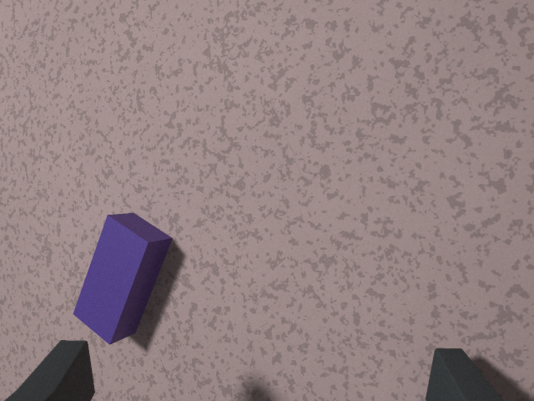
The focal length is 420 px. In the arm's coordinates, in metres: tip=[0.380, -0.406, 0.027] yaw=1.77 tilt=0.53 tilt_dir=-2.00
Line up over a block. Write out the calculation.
Block: pixel (121, 276)
Spot straight below the gripper: (299, 335)
Gap right in the picture: about -0.070 m
Gap up in the picture: about 0.016 m
Picture right, in the arm's axes = (cos(yaw), sin(yaw)) = (cos(1.77), sin(1.77)) = (-0.198, 0.980)
Picture up, in the arm's axes = (-sin(yaw), cos(yaw)) = (-0.980, -0.198)
Move = gap right * picture right + gap up * picture up = -0.070 * (-0.198, 0.980) + 0.016 * (-0.980, -0.198) = (-0.002, -0.072) m
Goal = tip + move = (0.380, -0.406) + (-0.002, -0.072) = (0.378, -0.478) m
Distance to move = sqrt((-0.002)^2 + (-0.072)^2) = 0.072 m
Lined up to begin with (within 0.02 m)? 0.072 >= 0.02, so no
